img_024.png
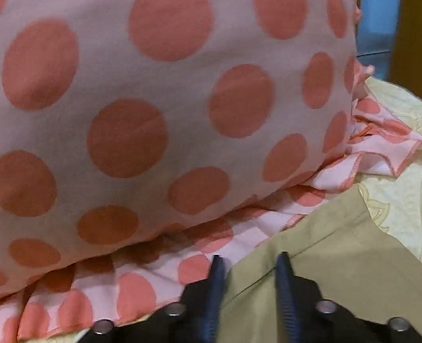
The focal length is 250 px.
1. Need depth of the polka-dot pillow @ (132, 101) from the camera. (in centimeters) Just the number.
7.5
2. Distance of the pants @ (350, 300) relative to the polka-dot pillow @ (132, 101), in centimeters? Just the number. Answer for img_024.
12.2
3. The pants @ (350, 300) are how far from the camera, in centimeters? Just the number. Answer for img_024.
8.8
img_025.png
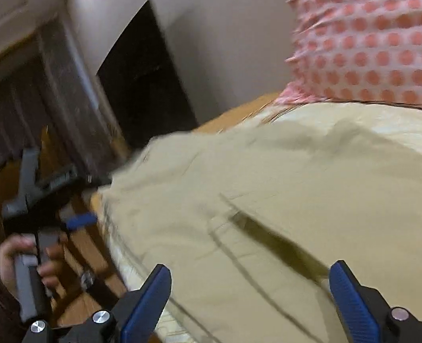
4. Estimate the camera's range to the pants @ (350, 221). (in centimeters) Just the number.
15.7
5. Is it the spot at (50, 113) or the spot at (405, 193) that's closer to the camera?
spot at (405, 193)
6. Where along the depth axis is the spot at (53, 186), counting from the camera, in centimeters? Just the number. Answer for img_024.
7.7
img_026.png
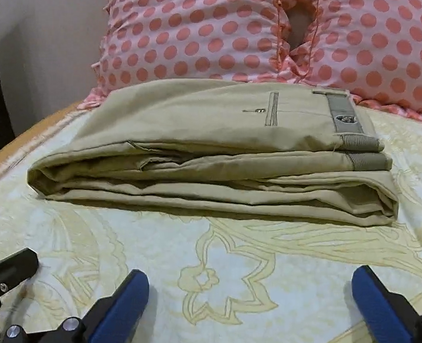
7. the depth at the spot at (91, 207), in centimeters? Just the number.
18.0
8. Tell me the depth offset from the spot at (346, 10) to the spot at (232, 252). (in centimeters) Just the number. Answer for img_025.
-15.6
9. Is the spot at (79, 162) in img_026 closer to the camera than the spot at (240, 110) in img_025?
yes
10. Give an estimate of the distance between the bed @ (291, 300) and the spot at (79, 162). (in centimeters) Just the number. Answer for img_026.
18.9
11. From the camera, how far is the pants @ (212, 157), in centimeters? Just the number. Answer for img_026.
17.0
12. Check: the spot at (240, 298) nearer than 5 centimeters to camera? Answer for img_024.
no
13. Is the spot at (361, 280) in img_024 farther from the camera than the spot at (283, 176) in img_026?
no
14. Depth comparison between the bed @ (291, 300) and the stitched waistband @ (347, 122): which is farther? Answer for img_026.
stitched waistband
